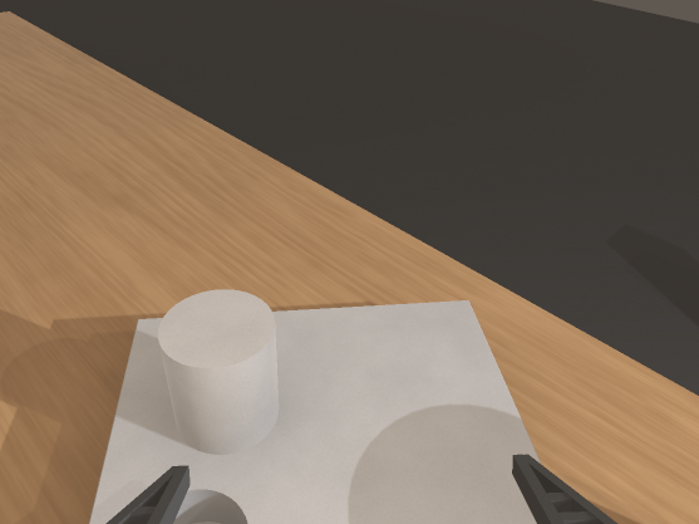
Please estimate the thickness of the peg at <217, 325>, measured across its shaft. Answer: 40 mm
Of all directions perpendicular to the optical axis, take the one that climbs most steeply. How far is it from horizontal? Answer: 53°
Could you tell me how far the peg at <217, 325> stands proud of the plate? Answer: 46 mm
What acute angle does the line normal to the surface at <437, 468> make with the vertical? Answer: 0°
